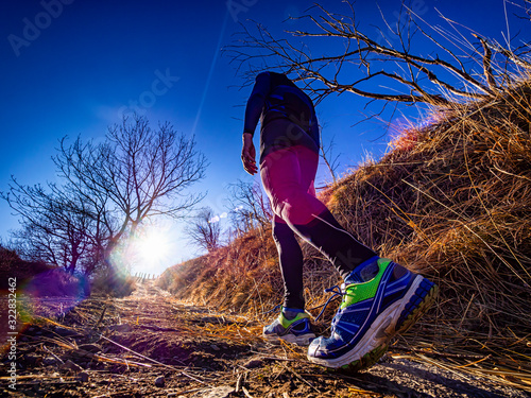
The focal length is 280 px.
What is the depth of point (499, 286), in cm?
88.4
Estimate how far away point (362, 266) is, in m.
0.646
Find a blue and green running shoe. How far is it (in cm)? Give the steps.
Location: (373, 316)
Edge pixels: (320, 364), (420, 275)
Apparent size = sqrt((420 - 320)^2 + (364 - 275)^2) = 134 px
Actual size: about 28.2 cm
Distance from the camera = focal length * actual size / apparent size = 280 * 28.2 / 134 = 58.9 cm
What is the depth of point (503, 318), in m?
0.813
